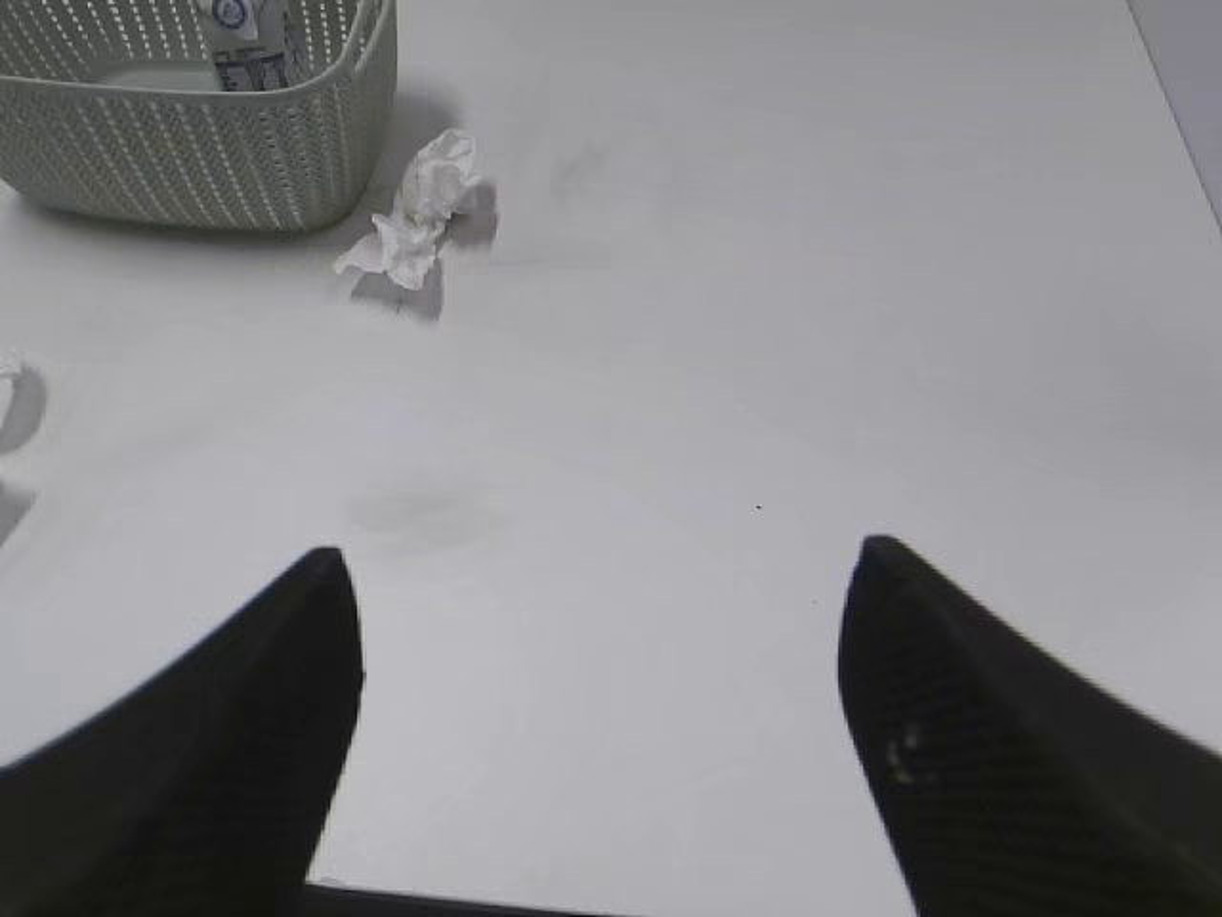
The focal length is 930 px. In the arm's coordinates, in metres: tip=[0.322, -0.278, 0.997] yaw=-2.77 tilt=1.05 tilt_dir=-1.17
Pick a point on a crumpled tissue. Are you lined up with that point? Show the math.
Crumpled tissue: at (413, 228)
Spot straight below the gripper: (627, 901)
Offset right in the picture ≈ -0.094 m
Offset up in the picture ≈ 0.292 m
Picture right, in the arm's axes = (cos(yaw), sin(yaw)) = (cos(-2.77), sin(-2.77)) = (-0.932, -0.363)
Picture up, in the arm's axes = (-sin(yaw), cos(yaw)) = (0.363, -0.932)
Move = offset right · picture right + offset up · picture up = -0.094 · (-0.932, -0.363) + 0.292 · (0.363, -0.932) = (0.194, -0.238) m
Target = tip + move = (0.322, -0.278) + (0.194, -0.238) = (0.516, -0.516) m
Distance to move = √(0.194² + (-0.238)²) = 0.307 m
Lined up (within 0.02 m)? 0.307 ≥ 0.02, so no
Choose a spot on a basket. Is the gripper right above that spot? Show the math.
Basket: at (210, 144)
Spot straight below the gripper: (627, 901)
Offset right in the picture ≈ -0.168 m
Offset up in the picture ≈ 0.287 m
Picture right, in the arm's axes = (cos(yaw), sin(yaw)) = (cos(-2.77), sin(-2.77)) = (-0.932, -0.363)
Picture up, in the arm's axes = (-sin(yaw), cos(yaw)) = (0.363, -0.932)
Move = offset right · picture right + offset up · picture up = -0.168 · (-0.932, -0.363) + 0.287 · (0.363, -0.932) = (0.261, -0.206) m
Target = tip + move = (0.322, -0.278) + (0.261, -0.206) = (0.583, -0.484) m
Distance to move = √(0.261² + (-0.206)²) = 0.333 m
Lined up (within 0.02 m)? 0.333 ≥ 0.02, so no
